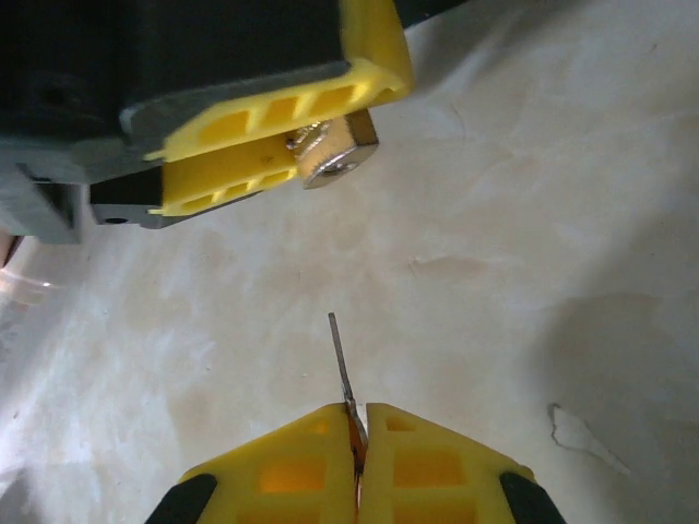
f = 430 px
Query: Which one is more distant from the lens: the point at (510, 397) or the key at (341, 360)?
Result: key at (341, 360)
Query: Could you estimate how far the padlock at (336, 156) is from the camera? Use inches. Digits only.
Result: 4.0
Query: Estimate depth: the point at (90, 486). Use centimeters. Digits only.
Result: 18.5
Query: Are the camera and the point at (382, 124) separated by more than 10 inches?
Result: No.
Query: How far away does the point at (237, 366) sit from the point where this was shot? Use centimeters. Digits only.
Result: 15.0
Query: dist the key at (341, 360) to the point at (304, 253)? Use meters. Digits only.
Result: 0.043
